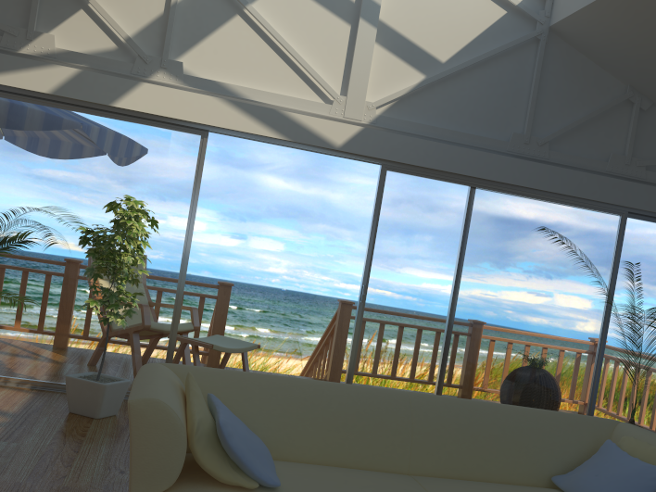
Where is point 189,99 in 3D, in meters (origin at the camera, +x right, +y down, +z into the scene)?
(-0.96, -1.01, 5.83)

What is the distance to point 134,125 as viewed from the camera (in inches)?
232

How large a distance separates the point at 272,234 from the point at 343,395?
904cm

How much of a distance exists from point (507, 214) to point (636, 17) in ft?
5.51

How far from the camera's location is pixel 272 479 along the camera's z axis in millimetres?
2944

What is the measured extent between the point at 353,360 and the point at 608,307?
83.5 inches

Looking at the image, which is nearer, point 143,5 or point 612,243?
point 143,5

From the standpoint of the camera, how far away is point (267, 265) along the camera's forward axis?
41.4 ft

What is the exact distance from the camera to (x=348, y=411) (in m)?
3.62

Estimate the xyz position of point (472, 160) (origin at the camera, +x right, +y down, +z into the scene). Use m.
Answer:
(1.09, -0.64, 6.18)

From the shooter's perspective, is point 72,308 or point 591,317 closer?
point 72,308

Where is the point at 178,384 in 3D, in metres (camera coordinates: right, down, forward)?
(-0.61, 0.56, 3.36)

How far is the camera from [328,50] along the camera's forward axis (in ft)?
20.0

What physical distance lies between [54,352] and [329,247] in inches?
284

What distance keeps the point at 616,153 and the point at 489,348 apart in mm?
1878

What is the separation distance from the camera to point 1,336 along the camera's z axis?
576 cm

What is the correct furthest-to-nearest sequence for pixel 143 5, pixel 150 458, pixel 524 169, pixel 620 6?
pixel 524 169
pixel 143 5
pixel 620 6
pixel 150 458

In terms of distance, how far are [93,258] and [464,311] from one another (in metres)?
2.76

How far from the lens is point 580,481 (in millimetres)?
3447

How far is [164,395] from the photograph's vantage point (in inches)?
116

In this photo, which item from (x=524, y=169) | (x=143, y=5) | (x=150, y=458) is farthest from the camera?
(x=524, y=169)

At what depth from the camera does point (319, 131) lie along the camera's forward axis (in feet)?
19.6
